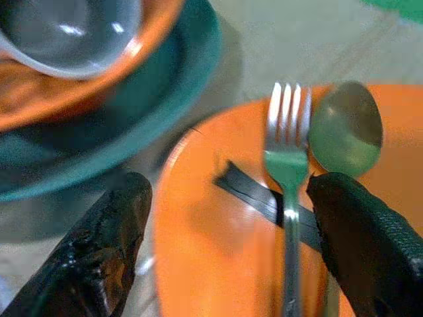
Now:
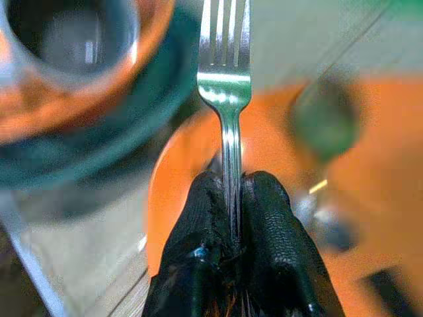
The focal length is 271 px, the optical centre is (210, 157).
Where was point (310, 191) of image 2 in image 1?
hidden
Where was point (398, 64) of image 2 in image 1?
[412, 81]
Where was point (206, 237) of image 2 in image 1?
on the gripper
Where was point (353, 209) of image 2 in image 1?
hidden
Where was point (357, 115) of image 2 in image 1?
[383, 137]
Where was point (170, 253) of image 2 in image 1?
on the gripper
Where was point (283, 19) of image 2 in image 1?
[292, 20]
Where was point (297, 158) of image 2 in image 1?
hidden
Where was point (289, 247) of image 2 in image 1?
on the gripper
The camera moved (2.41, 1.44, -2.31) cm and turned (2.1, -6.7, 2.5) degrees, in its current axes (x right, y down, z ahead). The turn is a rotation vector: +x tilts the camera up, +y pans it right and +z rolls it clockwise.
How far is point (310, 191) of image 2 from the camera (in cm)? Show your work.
In image 1: hidden, so can't triangulate
Estimated depth ≈ 15.0 cm
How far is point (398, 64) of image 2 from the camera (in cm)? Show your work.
In image 1: (412, 81)
Lens distortion: small
Corrected for the turn = (412, 81) rotated by (-2.1, 6.7, -2.5) degrees = (460, 74)
Disparity in x = 460 − 398 = 62 px
Pixels from centre = 460 − 210 = 250 px
Depth = (focal length × move right − pixels from centre × move ahead) ÷ disparity = (271 × 2.41 − 250 × (-2.31)) ÷ 62 = (653.11 − (-577.5)) ÷ 62 = 1230.61 ÷ 62 = 19.8 cm
